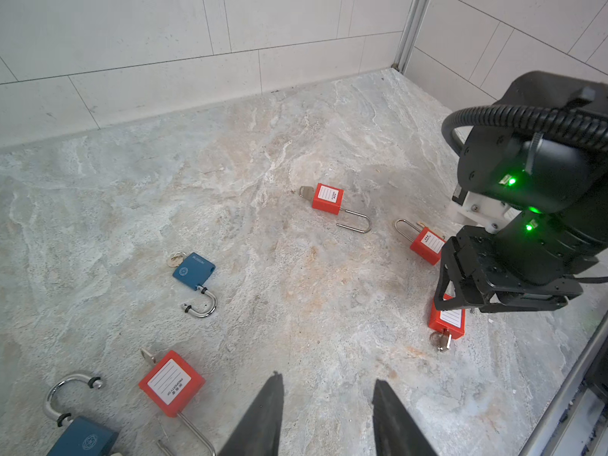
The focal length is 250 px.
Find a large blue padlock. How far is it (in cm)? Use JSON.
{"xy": [86, 439], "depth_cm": 22.5}
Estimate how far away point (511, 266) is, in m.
0.226
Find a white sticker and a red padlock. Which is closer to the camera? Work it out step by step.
White sticker: pixel (170, 380), depth ≈ 25.3 cm
Red padlock: pixel (426, 246), depth ≈ 39.2 cm
Comparison: 25.3 < 39.2
Closer to the camera: white sticker
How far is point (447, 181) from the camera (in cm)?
51.6
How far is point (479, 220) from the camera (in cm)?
27.6
